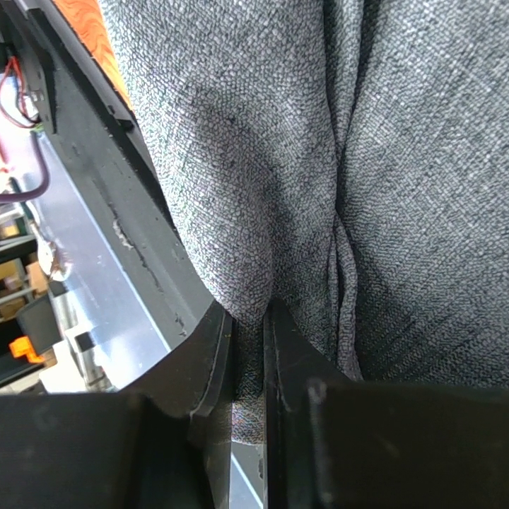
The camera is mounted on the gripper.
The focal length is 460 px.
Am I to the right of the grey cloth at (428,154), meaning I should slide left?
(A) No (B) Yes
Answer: A
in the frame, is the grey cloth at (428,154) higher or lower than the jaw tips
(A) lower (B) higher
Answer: B
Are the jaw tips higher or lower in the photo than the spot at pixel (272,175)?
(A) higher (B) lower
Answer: B
